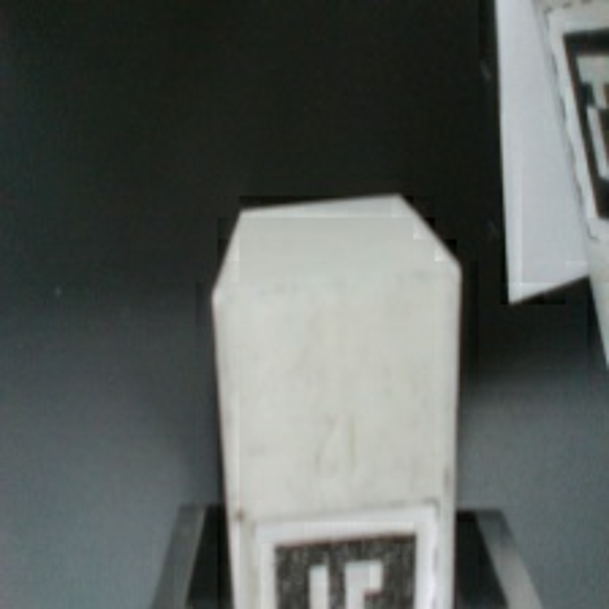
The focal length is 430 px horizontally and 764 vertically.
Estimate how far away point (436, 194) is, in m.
0.081
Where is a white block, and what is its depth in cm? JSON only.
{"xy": [338, 324], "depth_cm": 5.1}
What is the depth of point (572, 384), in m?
0.089
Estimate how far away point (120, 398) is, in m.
0.085
